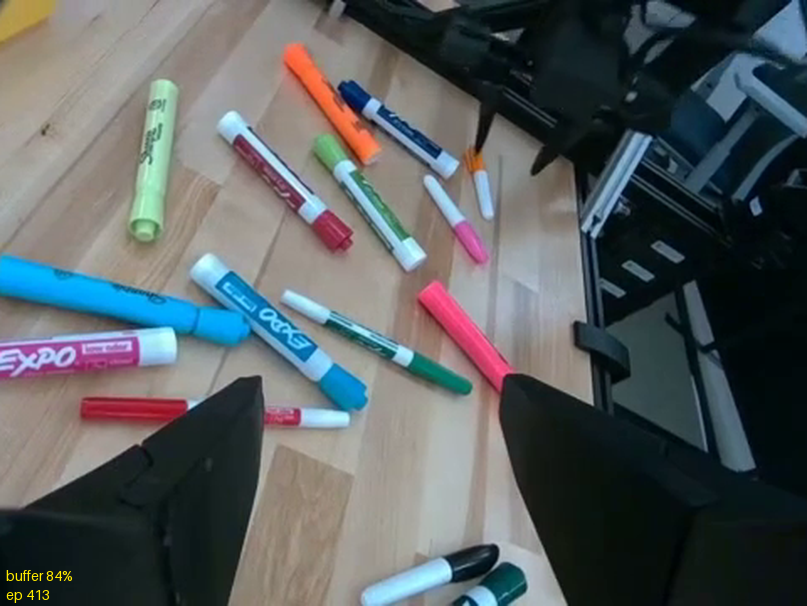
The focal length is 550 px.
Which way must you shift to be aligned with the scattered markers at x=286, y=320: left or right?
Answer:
left
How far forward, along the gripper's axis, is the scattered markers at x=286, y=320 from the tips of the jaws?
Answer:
19 centimetres
